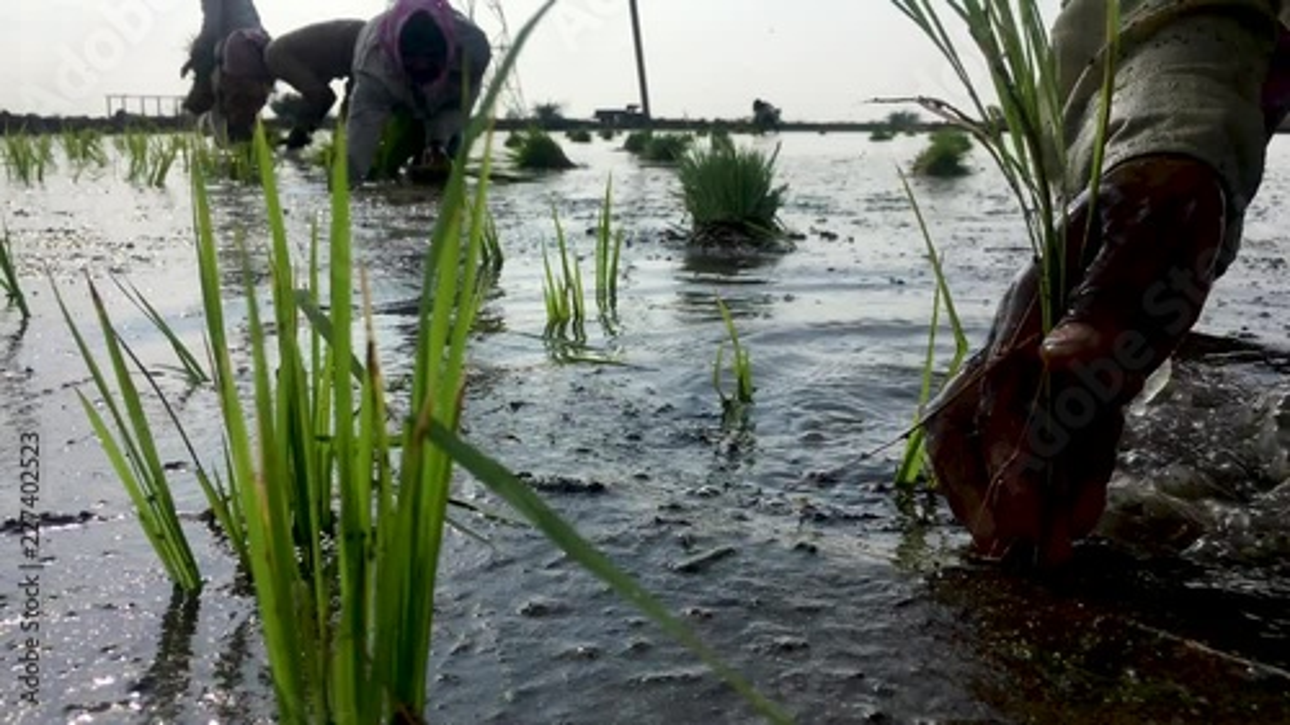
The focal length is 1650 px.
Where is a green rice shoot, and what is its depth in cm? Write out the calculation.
Position in the image: (736, 370)
Edges: (723, 300), (736, 419)
Size in pixels = sqrt((736 - 723)**2 + (419 - 300)**2) = 120 px
Physical size ~ 11.0 cm
Depth = focal length * physical size / size in pixels = 1650 * 11.0 / 120 = 151.2 cm
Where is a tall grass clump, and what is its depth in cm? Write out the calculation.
Position in the image: (132, 445)
Edges: (86, 274), (187, 589)
Size in pixels = sqrt((187 - 86)**2 + (589 - 274)**2) = 331 px
Physical size ~ 21.3 cm
Depth = focal length * physical size / size in pixels = 1650 * 21.3 / 331 = 106.2 cm
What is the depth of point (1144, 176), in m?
1.068
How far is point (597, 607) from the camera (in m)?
1.074
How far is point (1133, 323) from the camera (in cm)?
103.6
